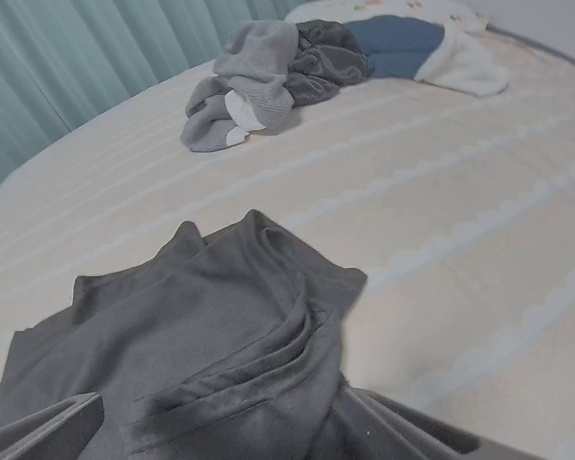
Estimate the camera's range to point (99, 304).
17.0cm, roughly.
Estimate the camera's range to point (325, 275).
17.1cm, roughly.
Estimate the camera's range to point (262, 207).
24.1cm, roughly.
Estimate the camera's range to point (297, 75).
38.1cm, roughly.
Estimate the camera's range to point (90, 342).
13.2cm, roughly.
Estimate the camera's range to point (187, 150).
36.9cm, roughly.
